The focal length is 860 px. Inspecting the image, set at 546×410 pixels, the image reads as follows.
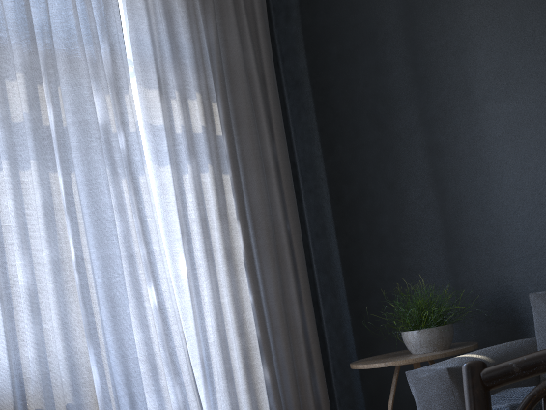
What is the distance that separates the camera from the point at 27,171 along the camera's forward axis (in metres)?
3.35

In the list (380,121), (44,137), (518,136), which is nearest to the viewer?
(44,137)

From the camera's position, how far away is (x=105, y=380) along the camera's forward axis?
11.1 ft

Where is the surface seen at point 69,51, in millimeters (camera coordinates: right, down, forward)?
(-834, -627, 3630)

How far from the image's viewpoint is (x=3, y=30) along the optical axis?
11.1 ft

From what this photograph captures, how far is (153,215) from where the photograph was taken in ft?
12.2

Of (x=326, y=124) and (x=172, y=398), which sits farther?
(x=326, y=124)

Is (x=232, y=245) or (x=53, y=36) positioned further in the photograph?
(x=232, y=245)

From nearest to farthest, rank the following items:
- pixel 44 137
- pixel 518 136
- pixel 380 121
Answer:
1. pixel 44 137
2. pixel 518 136
3. pixel 380 121

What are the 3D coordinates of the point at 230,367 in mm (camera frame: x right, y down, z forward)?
(-192, 738, 3881)

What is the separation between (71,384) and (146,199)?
33.0 inches

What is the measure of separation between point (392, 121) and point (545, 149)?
2.81ft

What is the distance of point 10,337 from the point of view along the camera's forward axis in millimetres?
3147

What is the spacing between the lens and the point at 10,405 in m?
3.13

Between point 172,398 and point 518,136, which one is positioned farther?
point 518,136

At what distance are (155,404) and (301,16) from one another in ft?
7.65

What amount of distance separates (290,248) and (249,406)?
81 cm

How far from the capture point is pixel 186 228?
3.85m

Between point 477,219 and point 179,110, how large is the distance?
150 cm

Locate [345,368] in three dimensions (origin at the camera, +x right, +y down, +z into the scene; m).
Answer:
(0.39, 0.89, 4.62)

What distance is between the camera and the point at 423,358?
11.7ft

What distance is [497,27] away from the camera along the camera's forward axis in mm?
3970

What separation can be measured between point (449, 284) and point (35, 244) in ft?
6.49
